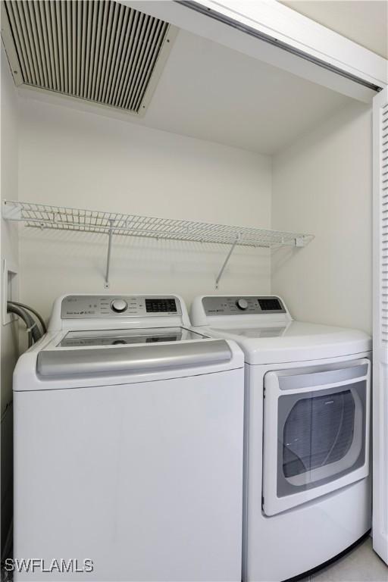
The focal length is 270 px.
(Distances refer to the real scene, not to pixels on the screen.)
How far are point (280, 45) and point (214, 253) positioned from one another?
129 centimetres

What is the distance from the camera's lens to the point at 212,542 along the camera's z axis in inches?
42.0

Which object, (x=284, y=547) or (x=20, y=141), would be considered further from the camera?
(x=20, y=141)

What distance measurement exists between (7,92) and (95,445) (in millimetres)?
1681

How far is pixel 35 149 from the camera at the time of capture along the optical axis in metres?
1.67

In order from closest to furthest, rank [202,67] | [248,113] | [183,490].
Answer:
[183,490]
[202,67]
[248,113]

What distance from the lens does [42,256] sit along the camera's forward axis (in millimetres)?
1703

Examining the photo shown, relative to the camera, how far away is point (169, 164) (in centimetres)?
203

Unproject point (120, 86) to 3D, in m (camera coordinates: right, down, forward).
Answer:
(-0.43, -1.19, 1.58)

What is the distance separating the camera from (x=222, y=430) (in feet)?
3.52

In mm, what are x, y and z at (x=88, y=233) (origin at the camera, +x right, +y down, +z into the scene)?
(-707, -388, 1819)

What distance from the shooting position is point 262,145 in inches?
87.3

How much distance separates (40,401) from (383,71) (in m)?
2.06

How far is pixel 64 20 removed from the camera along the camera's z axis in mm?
1188

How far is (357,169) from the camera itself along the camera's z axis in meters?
1.57

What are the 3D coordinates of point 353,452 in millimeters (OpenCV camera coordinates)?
(801, 812, 1366)

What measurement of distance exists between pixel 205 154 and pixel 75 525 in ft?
7.49

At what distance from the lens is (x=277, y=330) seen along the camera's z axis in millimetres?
1534

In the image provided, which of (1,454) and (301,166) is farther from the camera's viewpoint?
(301,166)

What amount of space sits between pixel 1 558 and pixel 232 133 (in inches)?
107

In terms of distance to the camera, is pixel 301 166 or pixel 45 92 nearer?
pixel 45 92

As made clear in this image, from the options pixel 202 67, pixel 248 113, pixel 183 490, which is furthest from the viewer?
pixel 248 113

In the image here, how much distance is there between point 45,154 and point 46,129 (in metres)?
0.16
